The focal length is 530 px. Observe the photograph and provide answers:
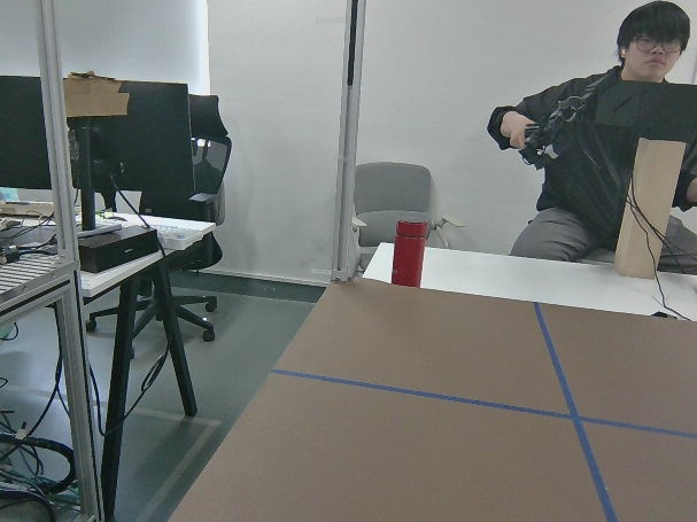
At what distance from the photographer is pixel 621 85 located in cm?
147.3

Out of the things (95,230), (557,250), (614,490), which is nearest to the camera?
(614,490)

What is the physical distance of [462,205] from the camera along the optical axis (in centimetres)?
283.1

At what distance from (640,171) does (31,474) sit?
2.004 m

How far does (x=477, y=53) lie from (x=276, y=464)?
2.482 m

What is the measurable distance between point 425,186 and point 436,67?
59.5 cm

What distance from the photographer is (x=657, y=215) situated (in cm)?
151.9

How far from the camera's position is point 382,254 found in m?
1.549

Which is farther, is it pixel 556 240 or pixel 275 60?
pixel 275 60

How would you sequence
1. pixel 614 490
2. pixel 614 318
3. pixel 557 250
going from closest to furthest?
pixel 614 490, pixel 614 318, pixel 557 250

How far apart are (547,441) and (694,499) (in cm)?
15.0

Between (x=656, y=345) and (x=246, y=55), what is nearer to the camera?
(x=656, y=345)

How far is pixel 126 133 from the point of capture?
5.055 feet

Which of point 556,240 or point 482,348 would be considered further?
point 556,240

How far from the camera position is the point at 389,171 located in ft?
9.169

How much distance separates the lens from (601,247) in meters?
1.858

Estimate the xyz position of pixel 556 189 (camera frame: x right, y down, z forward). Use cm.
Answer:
(73.0, -25.0, 187.2)

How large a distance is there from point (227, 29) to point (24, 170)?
1.592 meters

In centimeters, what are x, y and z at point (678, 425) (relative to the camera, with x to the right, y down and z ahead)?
(41.4, 20.6, 66.7)

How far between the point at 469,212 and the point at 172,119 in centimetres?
173.7

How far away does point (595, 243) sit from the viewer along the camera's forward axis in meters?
1.849

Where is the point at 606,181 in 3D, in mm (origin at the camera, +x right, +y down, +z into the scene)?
(852, -261, 1756)

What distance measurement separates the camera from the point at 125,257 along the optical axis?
1439mm
